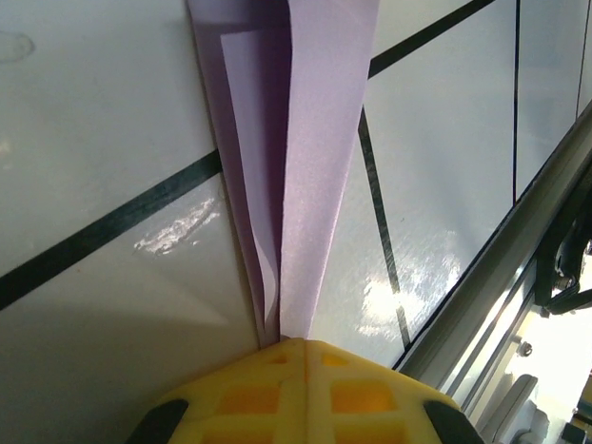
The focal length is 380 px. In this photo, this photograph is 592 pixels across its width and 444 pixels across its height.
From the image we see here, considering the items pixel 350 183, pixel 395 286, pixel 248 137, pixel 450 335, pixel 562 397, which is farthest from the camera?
pixel 562 397

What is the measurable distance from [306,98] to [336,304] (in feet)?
0.180

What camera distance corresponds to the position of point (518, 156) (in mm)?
177

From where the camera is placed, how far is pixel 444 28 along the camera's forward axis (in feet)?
0.359

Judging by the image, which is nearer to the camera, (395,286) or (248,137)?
(248,137)

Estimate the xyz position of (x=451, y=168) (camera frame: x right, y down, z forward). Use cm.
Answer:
(5.5, -1.9, 13.2)

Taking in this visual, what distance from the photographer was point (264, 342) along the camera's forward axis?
0.279ft

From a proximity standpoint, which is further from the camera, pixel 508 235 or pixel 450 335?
pixel 508 235

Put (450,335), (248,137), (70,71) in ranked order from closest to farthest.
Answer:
(70,71) → (248,137) → (450,335)

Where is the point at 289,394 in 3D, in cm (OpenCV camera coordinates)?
(-0.1, 3.1, 6.7)

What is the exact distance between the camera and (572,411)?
0.610m

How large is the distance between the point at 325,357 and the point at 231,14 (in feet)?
0.226

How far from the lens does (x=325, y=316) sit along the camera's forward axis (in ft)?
0.328

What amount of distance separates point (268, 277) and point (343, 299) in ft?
0.102

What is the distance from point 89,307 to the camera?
0.190ft

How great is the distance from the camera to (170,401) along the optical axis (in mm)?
64

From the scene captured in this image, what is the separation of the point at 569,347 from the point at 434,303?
41.1 centimetres

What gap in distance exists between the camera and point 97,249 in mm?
57

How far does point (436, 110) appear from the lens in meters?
0.117

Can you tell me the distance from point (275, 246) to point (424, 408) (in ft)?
0.134

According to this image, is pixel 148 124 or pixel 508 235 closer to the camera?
pixel 148 124

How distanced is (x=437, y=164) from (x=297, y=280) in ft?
0.222

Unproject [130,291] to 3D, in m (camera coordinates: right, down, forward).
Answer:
(-0.027, 0.012, 0.062)
